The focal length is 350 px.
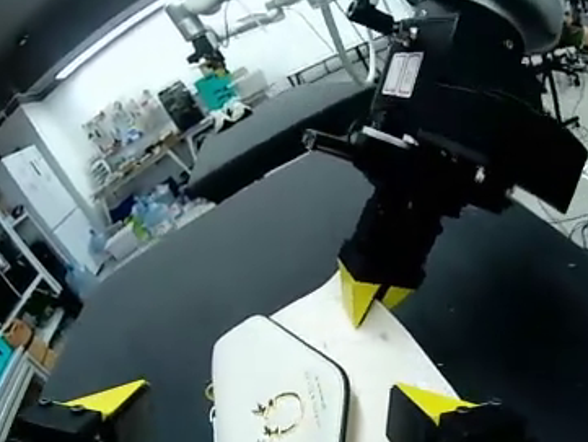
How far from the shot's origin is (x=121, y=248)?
12.635 ft

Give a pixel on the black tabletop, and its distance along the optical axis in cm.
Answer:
[531, 305], 19.1 cm

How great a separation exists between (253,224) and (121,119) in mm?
5099

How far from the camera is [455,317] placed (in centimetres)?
22.0

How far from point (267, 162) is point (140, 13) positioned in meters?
4.624

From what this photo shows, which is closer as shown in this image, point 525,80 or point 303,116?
point 525,80

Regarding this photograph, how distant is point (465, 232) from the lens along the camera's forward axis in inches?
11.34

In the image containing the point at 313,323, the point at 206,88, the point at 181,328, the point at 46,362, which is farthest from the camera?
the point at 206,88

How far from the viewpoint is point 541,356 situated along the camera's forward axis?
159mm

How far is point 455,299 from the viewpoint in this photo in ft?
0.766

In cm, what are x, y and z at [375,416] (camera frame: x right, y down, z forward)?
(3.8, 8.6, 13.4)

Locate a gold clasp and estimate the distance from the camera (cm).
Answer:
[274,406], 16.1 cm

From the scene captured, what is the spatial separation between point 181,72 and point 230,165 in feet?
14.257

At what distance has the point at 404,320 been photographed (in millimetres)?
241

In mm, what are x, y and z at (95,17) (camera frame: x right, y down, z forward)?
(-2708, -3051, 3702)

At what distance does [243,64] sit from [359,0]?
4.794 m

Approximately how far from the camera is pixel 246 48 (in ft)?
14.200

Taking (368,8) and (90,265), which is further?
(90,265)

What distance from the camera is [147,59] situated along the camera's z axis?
4.443m
